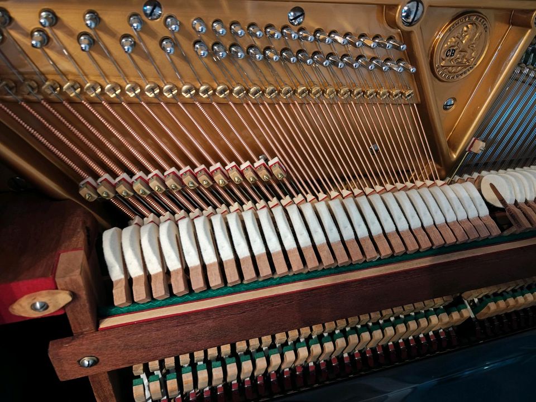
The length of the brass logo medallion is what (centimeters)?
7.8 cm.
